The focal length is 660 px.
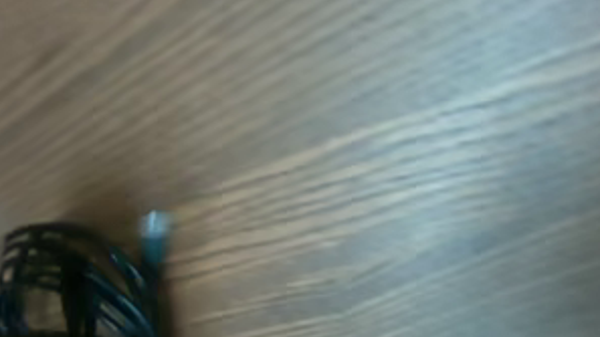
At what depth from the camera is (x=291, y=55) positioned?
1.209ft

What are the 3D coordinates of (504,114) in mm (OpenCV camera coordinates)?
(105, -28, 330)

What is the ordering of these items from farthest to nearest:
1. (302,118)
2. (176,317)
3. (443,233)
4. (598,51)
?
(176,317), (302,118), (443,233), (598,51)

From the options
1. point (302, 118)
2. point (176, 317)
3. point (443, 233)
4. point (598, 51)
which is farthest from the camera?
point (176, 317)

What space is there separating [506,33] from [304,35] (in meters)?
0.108

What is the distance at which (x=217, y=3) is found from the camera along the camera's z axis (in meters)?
0.383

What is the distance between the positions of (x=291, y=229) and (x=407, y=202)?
0.068m

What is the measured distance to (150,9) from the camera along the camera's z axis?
398 millimetres

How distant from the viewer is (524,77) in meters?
0.326

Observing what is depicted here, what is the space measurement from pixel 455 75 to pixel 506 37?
0.103 feet

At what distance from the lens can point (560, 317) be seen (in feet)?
1.067

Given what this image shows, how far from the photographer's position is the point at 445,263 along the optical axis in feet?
1.130

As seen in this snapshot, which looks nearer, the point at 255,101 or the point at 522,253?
the point at 522,253

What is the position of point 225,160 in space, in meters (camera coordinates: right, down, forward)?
(-0.043, -0.004, 0.386)

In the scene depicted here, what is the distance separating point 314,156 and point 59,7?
7.43 inches

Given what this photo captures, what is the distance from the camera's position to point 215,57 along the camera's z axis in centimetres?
38.5

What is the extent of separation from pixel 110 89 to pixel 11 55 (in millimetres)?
77

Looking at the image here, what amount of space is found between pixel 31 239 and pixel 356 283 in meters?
0.202

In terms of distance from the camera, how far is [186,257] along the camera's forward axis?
0.399m

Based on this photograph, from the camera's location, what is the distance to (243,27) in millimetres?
378

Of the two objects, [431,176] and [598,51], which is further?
[431,176]

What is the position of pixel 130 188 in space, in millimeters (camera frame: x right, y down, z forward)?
(-103, 13, 409)

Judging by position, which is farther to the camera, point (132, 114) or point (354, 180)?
point (132, 114)
